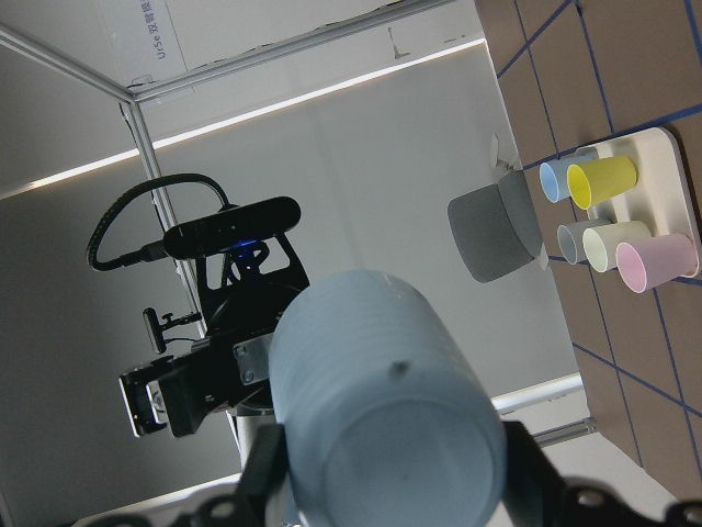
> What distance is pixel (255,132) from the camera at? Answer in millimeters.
2283 mm
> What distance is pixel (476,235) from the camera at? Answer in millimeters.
2178 mm
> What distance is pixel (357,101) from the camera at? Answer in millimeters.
2245 mm
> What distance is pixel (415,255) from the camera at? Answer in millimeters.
2293 mm
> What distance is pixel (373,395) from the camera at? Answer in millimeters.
122 mm
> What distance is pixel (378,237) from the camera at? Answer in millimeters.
2295 mm
